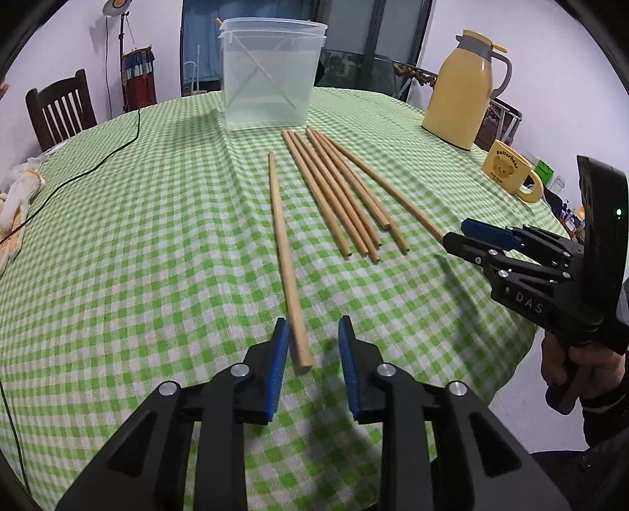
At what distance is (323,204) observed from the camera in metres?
0.202

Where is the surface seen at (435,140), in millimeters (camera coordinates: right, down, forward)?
(266, -265, 419)

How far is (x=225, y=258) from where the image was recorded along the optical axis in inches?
6.20

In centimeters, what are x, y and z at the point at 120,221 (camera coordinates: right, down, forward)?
(-17.3, -3.9, 16.7)

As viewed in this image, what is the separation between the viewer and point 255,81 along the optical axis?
0.258 meters

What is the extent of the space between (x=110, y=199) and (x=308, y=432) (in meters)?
0.275

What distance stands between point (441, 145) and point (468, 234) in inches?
12.82

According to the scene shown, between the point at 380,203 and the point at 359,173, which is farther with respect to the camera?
the point at 359,173

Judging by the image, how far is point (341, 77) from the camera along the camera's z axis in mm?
1875

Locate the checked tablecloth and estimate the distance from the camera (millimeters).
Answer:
(157,244), 157 millimeters

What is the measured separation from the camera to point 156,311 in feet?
0.407

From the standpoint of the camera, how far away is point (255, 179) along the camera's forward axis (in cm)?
22.3

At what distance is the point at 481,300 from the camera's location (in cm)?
16.3

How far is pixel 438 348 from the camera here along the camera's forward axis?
0.437ft

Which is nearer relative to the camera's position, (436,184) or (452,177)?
(436,184)

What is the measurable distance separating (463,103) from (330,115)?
312 mm

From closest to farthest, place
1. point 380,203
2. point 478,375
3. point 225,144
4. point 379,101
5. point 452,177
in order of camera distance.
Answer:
point 478,375
point 380,203
point 225,144
point 452,177
point 379,101

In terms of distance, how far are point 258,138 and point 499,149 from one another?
433 mm
